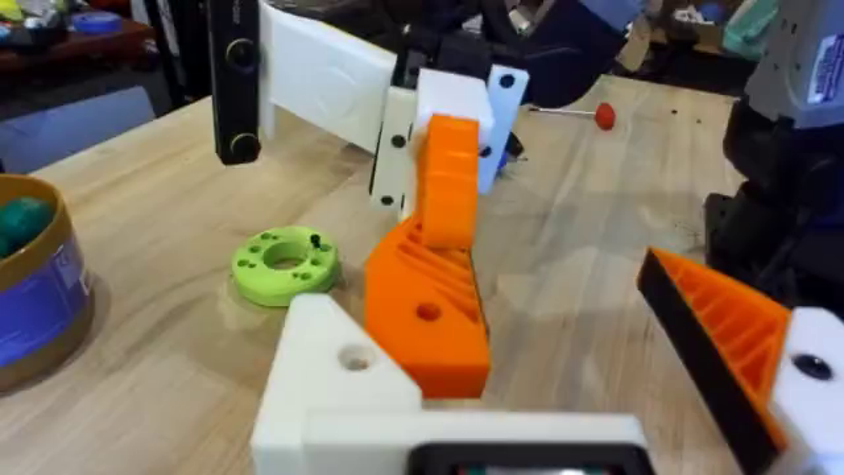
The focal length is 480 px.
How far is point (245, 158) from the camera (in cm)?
33.2
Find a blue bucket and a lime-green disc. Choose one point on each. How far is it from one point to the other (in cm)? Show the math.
Blue bucket: pixel (38, 297), depth ≈ 30.1 cm
Lime-green disc: pixel (285, 264), depth ≈ 42.8 cm
Offset in the image plane ≈ 12.1 cm
Depth offset = 42.8 − 30.1 = 12.7 cm
Total distance = √(offset in the image plane² + depth offset²) = √(12.1² + 12.7²) = 17.5 cm
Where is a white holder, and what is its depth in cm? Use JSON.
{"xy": [346, 387], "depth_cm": 13.4}
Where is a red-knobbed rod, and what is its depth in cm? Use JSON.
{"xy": [603, 115], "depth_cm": 69.3}
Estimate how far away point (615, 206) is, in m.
0.53
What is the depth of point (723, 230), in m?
0.45
